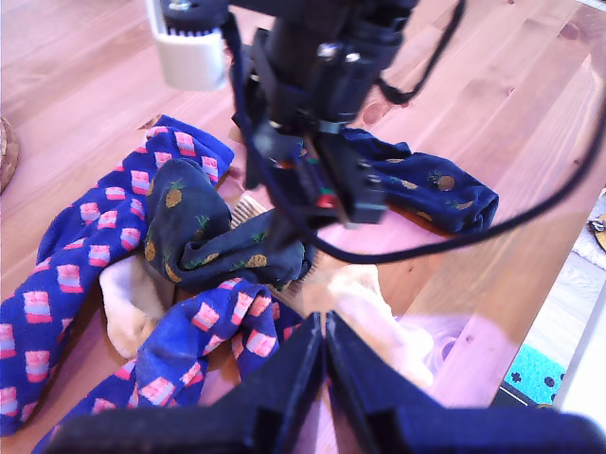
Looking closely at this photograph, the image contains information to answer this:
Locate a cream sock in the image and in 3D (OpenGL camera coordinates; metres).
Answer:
(128,298), at (-0.127, -0.046, -0.301)

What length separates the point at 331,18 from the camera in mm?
190

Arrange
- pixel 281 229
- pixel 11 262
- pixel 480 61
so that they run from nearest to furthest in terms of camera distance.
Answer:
pixel 281 229
pixel 11 262
pixel 480 61

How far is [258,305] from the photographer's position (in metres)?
0.290

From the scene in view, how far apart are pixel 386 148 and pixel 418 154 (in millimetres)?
31

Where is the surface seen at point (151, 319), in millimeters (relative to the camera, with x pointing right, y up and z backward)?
(-111, -61, -302)

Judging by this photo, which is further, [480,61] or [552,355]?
[480,61]

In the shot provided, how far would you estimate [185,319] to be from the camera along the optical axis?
0.274m

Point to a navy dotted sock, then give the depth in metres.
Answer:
(190,228), 0.303 metres

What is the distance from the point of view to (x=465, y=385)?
32.6 centimetres

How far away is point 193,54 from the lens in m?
0.186

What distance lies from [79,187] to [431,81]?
15.75 inches

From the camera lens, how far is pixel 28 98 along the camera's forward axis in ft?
1.532

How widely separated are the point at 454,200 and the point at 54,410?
36.2 cm

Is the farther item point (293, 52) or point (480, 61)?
point (480, 61)

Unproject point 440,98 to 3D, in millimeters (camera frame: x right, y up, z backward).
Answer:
(151, 153, -493)

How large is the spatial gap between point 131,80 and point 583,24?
0.597 meters

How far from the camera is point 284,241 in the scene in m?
0.276

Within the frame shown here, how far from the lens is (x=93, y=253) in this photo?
0.316m
